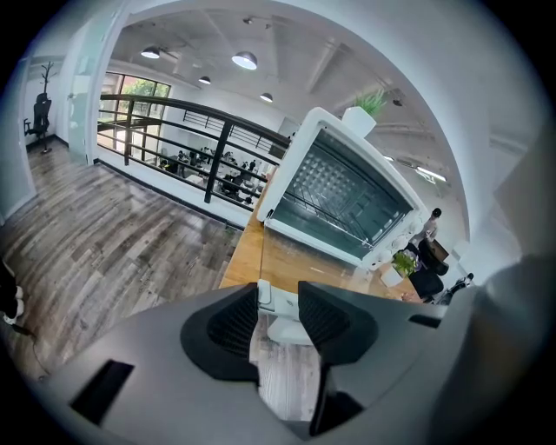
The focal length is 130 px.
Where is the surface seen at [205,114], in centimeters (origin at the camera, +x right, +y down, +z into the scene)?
(-60.3, -89.8, 85.7)

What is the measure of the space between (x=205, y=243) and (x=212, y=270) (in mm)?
264

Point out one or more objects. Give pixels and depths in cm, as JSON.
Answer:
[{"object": "oven", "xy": [343, 195], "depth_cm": 49.2}]

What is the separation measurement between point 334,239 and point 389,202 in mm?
211

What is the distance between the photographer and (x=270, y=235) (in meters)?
0.31

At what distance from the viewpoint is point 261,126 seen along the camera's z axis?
3.073 ft

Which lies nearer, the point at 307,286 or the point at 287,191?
the point at 307,286

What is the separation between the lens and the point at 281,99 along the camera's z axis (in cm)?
400.4

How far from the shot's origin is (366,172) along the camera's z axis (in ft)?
0.88

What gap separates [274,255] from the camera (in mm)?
264

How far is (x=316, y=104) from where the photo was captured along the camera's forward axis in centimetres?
396.1

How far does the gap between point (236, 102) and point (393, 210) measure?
6397 millimetres

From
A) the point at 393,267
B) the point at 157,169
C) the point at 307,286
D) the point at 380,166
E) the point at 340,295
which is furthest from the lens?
the point at 157,169

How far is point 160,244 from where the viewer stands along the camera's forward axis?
31.67 inches

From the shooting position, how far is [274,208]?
0.28m

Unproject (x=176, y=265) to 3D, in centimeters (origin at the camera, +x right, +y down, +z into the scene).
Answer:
(-70.6, 32.9, 77.1)

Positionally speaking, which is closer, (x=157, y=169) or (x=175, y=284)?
(x=175, y=284)

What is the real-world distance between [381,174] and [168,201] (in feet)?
5.43
